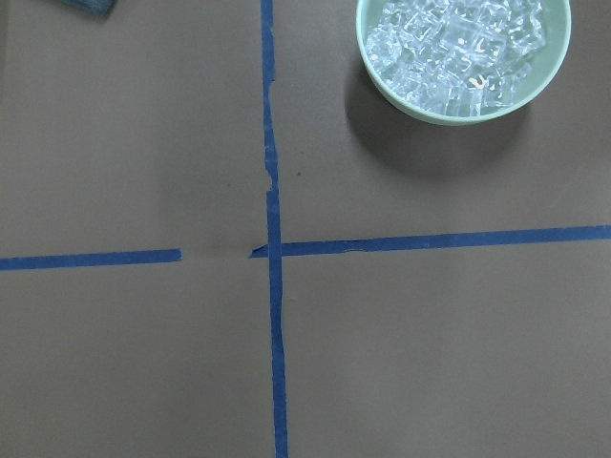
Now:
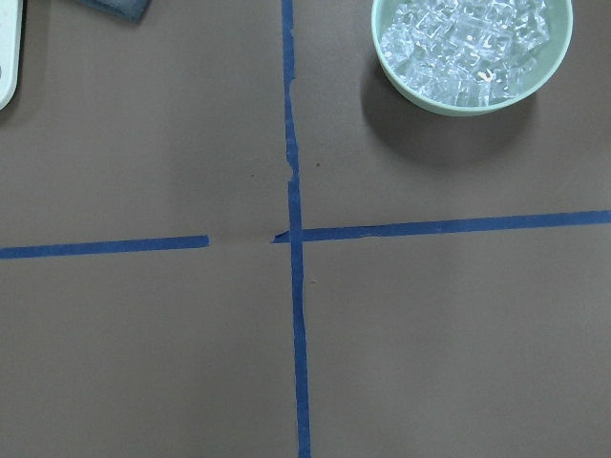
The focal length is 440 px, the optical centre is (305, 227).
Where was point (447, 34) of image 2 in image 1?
[437, 37]
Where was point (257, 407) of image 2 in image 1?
[232, 433]
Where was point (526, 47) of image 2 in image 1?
[520, 52]
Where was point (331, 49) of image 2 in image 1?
[314, 49]
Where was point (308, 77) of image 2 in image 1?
[289, 80]
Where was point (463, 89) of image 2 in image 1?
[454, 96]
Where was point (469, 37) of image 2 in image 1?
[460, 40]
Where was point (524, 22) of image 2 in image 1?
[519, 25]
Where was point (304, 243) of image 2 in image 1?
[283, 258]
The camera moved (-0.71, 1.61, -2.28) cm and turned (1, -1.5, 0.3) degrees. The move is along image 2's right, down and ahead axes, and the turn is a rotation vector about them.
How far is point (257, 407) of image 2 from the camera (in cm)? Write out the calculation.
Same point in image 1: (232, 433)
Lens distortion: small
Without the rotation = (232, 433) rotated by (-1, 1.5, -0.3) degrees = (244, 442)
Parallax in y = 442 − 407 = 35 px
Pixels from centre = 442 − 227 = 215 px
Depth = (focal length × move down − pixels from centre × move ahead) / parallax = (440 × 1.61 − 215 × (-2.28)) / 35 = (708.4 − (-490.2)) / 35 = 1198.6 / 35 = 34.2 cm
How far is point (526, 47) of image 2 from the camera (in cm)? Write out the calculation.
Same point in image 1: (520, 52)
Lens distortion: small
Without the rotation = (520, 52) rotated by (-1, 1.5, -0.3) degrees = (532, 57)
Parallax in y = 57 − 47 = 10 px
Pixels from centre = 57 − 227 = -170 px
Depth = (focal length × move down − pixels from centre × move ahead) / parallax = (440 × 1.61 − (-170) × (-2.28)) / 10 = (708.4 − 387.6) / 10 = 320.8 / 10 = 32.1 cm
